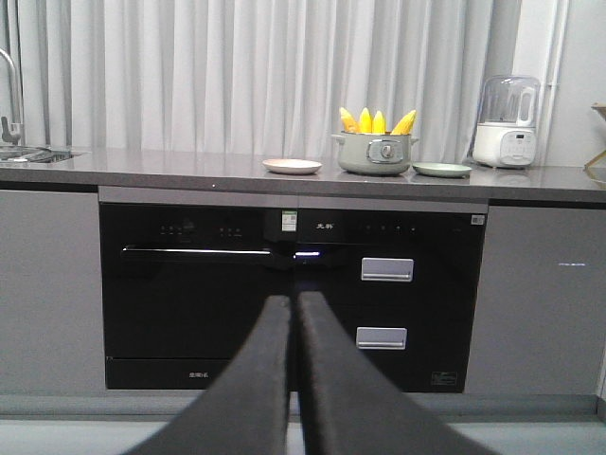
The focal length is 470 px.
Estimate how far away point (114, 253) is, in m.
1.387
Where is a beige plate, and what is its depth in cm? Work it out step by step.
Location: (293, 166)
Opposite edges: (263, 165), (319, 168)
Apparent size = √((319 − 263)² + (168 − 165)²) = 56 px
Real size ≈ 17.5 cm
Distance from the camera = focal length × real size / apparent size = 470 × 17.5 / 56 = 146.9 cm
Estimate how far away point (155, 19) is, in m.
1.844
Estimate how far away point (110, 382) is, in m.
1.481
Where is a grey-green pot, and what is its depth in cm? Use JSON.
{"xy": [375, 154], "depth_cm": 145.7}
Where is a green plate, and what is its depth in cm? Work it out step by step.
Location: (441, 170)
Opposite edges: (414, 168), (469, 171)
Apparent size = √((469 − 414)² + (171 − 168)²) = 55 px
Real size ≈ 17.5 cm
Distance from the camera = focal length × real size / apparent size = 470 × 17.5 / 55 = 149.5 cm
